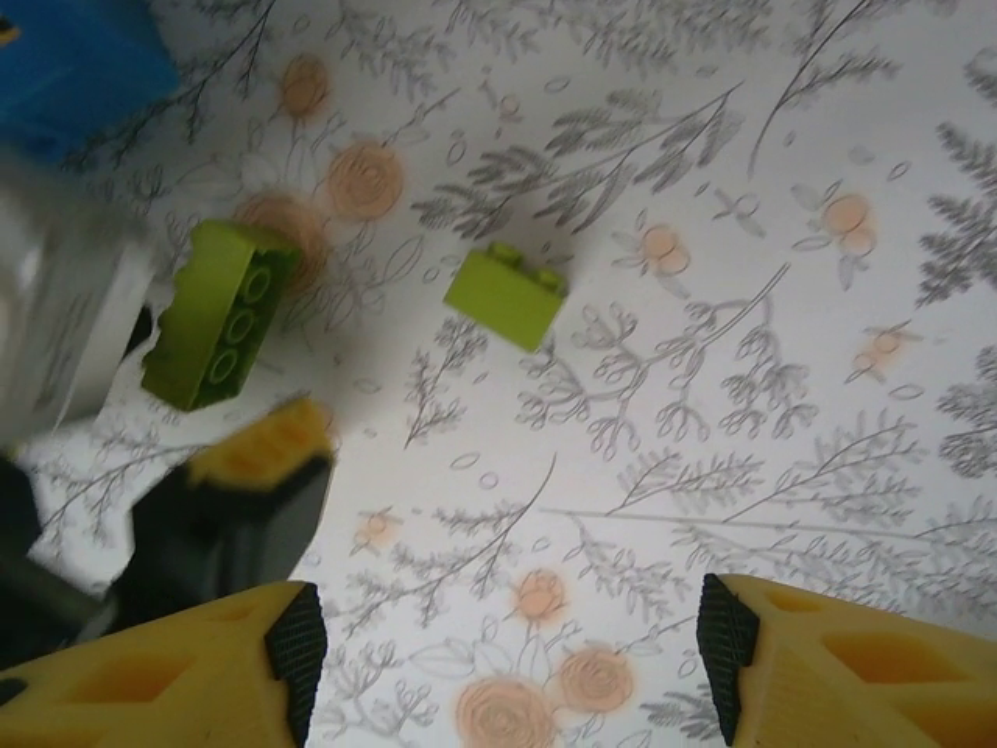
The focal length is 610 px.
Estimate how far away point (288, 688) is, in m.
0.080
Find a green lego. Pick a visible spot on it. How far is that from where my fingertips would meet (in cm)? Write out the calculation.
Where the fingertips would meet: at (510, 605), depth ≈ 9.3 cm
Green lego: at (234, 279), depth ≈ 19.3 cm
Forward = object depth − fingertip depth = 19.3 − 9.3 = 10.0 cm
Right of the fingertips ≈ -8.7 cm
Down from the fingertips ≈ -6.6 cm
Total distance = √(forward² + right² + down²) = √(10.0² + (-8.7)² + (-6.6)²) = 14.8 cm
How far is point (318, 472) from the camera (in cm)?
16.3
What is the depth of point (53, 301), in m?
0.099
